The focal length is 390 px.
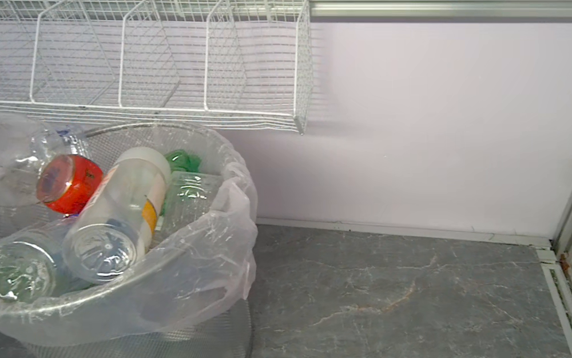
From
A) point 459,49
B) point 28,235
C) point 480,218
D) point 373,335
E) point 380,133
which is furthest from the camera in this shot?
point 480,218

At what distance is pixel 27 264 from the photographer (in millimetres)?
345

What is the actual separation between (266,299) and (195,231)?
0.322 metres

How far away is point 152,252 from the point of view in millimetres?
333

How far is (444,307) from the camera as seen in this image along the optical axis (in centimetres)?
57.5

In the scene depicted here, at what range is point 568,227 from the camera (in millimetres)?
619

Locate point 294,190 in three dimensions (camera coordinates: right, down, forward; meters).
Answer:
(0.022, 0.019, 0.739)

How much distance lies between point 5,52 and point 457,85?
0.728 m

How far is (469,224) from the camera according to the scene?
689 mm

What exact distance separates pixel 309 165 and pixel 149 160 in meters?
0.332

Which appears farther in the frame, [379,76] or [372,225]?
[372,225]

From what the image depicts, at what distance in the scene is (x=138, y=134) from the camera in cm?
52.4

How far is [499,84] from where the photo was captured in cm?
52.3

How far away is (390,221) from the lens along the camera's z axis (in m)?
0.729

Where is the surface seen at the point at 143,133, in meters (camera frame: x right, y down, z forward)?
(-0.176, -0.055, 0.523)

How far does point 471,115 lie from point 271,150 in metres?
0.341

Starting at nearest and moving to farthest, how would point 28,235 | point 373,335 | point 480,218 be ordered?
point 28,235 < point 373,335 < point 480,218

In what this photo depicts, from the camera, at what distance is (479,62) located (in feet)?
1.680

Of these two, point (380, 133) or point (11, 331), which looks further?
point (380, 133)

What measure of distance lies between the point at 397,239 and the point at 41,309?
0.535 metres

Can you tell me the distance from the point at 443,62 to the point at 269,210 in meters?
0.420

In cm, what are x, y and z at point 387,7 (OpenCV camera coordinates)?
(13.5, -21.1, 48.3)

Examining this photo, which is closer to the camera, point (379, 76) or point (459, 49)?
point (459, 49)
